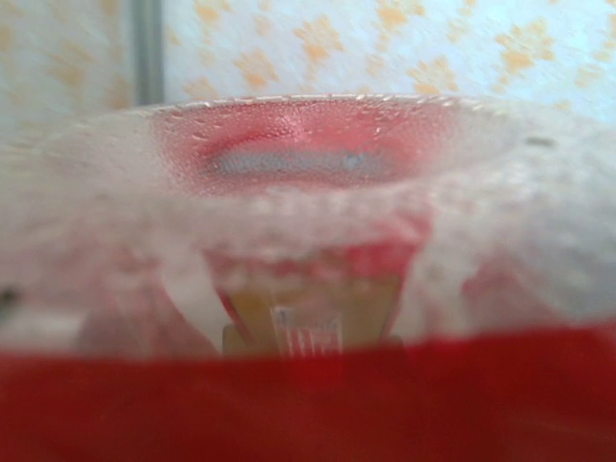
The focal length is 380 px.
Question: Range to pixel (518, 101)? Report lengths in centimetres. A rough figure will do. Spell it out.
Answer: Forty-three centimetres

Question: Guess how far pixel (288, 57) is from the lens. Report lengths in centimetres. A rough figure will do. Spell it out.
Answer: Forty-seven centimetres

Question: What's the distance from my viewpoint to pixel (215, 76)? Report lengths in centimetres. A rough figure will do. Spell it out.
Answer: Fifty-two centimetres

